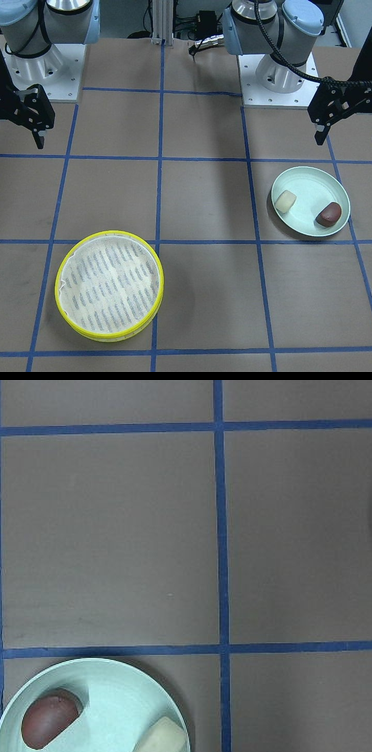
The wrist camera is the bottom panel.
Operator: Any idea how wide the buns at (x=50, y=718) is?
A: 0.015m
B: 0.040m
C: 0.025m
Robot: B
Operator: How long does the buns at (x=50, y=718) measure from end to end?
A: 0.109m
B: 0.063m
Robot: B
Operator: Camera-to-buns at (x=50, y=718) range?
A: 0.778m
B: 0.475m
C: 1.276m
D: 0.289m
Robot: B
